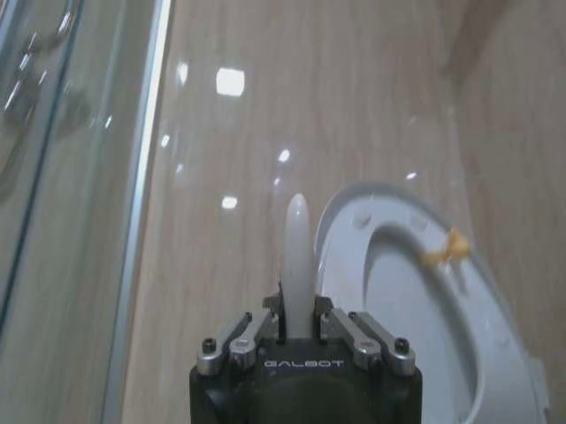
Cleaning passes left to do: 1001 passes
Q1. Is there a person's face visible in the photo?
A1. No, there isn't.

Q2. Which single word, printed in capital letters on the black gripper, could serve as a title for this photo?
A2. Galbot

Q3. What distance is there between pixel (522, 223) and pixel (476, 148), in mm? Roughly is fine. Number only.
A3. 263

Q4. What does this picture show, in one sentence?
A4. A black robot gripper with a pale finger points toward a raised white toilet lid or seat with a yellow-orange object on it, in front of a glossy beige tiled wall and beside a glass panel.

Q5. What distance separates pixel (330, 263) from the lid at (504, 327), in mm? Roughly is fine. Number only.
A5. 334

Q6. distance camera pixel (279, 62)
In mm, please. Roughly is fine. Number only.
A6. 1014

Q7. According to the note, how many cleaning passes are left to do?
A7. There are 1001 cleaning passes left to do.

